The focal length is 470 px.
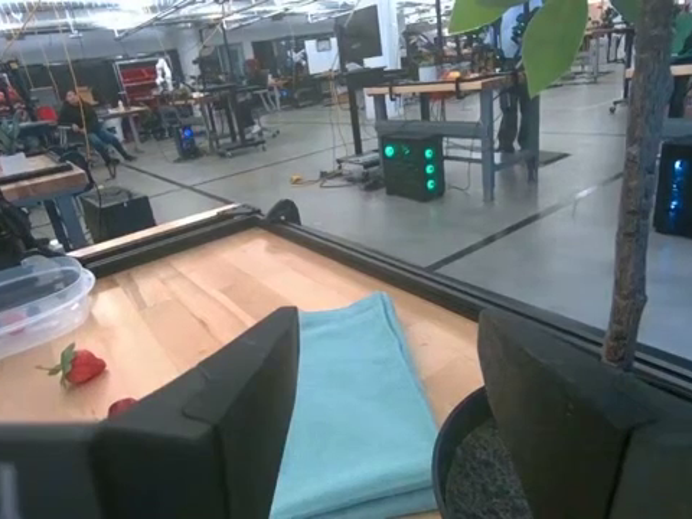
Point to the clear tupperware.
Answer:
(5, 312)

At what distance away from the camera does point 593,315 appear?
1959 millimetres

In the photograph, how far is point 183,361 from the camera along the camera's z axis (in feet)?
1.506

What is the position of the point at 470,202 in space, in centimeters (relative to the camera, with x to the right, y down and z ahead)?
(91.4, -41.7, 342.7)

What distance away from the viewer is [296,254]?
0.695 metres

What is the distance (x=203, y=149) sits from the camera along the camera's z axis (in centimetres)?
485.8

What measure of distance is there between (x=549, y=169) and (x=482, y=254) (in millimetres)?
1707

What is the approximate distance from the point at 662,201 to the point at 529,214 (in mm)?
737

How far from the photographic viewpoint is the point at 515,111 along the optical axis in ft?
11.700

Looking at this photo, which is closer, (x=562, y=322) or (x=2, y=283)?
(x=562, y=322)

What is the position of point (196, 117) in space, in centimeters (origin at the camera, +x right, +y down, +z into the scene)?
(-146.4, -139.3, 458.7)

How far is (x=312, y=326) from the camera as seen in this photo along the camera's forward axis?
1.512 feet

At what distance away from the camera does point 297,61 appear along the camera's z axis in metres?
4.520

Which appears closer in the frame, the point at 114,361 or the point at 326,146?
the point at 114,361

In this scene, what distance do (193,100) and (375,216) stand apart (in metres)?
2.341

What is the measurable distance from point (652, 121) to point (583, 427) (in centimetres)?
9.0

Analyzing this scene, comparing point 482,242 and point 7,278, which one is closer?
point 7,278

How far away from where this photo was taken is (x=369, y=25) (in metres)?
3.542
